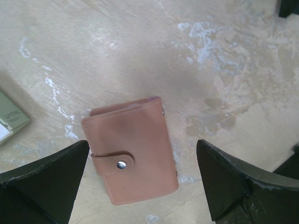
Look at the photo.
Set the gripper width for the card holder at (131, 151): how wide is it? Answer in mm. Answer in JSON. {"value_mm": 79}
